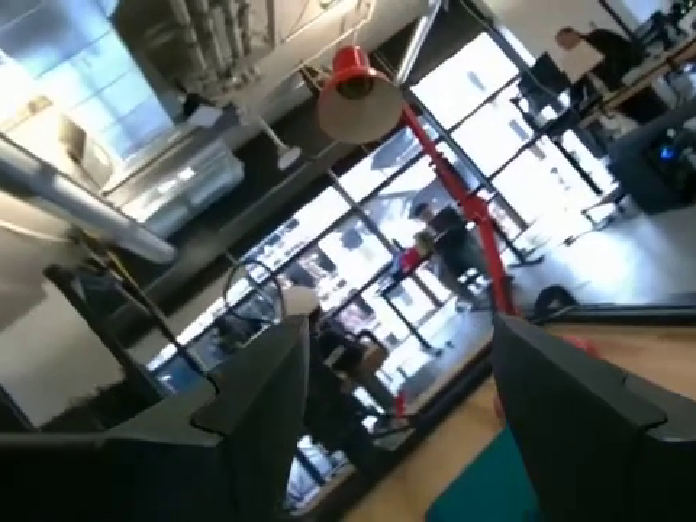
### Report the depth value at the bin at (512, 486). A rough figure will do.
0.44 m

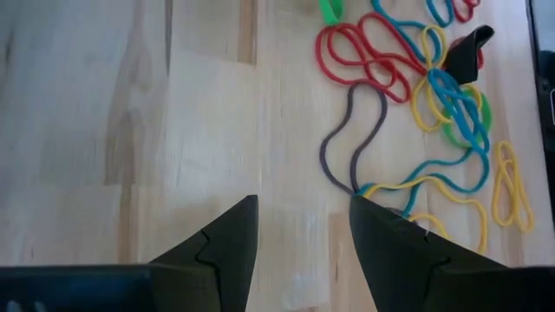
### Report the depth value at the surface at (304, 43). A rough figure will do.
0.17 m

